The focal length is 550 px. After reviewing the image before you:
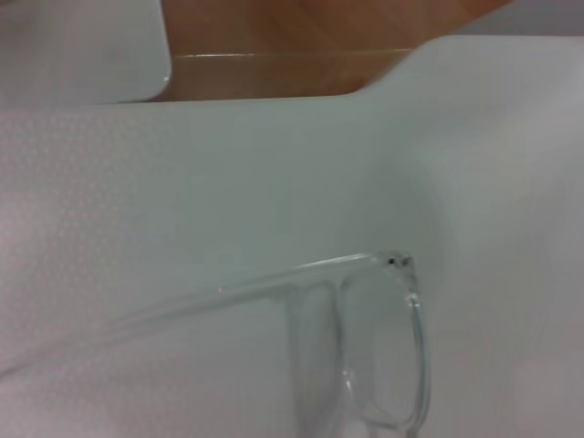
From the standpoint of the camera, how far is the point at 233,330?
0.632ft

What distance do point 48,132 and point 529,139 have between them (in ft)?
0.64

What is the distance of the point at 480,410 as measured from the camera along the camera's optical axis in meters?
0.24

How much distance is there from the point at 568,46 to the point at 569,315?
12.4 centimetres

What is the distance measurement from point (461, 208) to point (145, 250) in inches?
5.13

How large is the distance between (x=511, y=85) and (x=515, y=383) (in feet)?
0.43

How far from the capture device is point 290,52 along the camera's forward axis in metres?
0.77

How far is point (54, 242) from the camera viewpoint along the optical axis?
0.548 ft

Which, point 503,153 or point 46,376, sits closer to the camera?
point 46,376

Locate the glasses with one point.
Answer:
(383, 346)

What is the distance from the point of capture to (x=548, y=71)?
247mm

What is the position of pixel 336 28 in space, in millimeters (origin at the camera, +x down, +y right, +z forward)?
(-278, 55, 806)

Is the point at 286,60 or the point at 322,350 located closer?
the point at 322,350

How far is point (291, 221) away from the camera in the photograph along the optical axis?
19.9cm

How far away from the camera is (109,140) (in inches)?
6.77

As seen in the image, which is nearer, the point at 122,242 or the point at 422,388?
the point at 122,242

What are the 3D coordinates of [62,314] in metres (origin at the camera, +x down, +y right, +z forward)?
(0.029, -0.072, 0.169)

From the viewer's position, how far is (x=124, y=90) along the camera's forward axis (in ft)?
1.69
